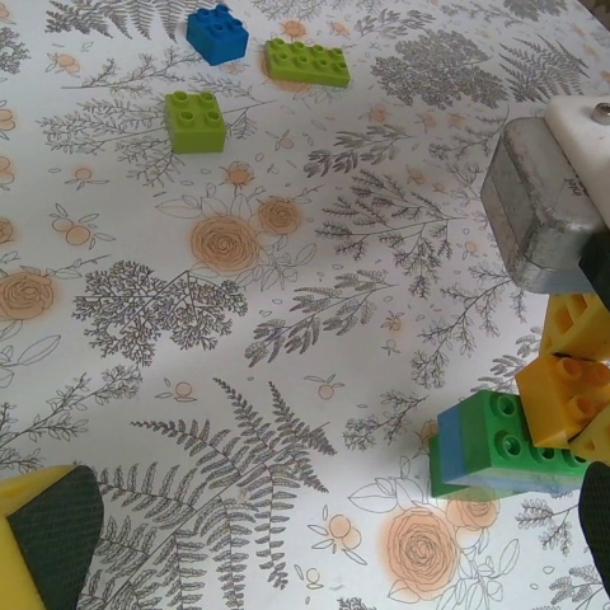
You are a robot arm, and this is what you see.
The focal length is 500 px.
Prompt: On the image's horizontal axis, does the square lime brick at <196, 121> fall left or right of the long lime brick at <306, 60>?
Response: left

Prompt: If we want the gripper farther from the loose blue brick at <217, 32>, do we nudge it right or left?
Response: right

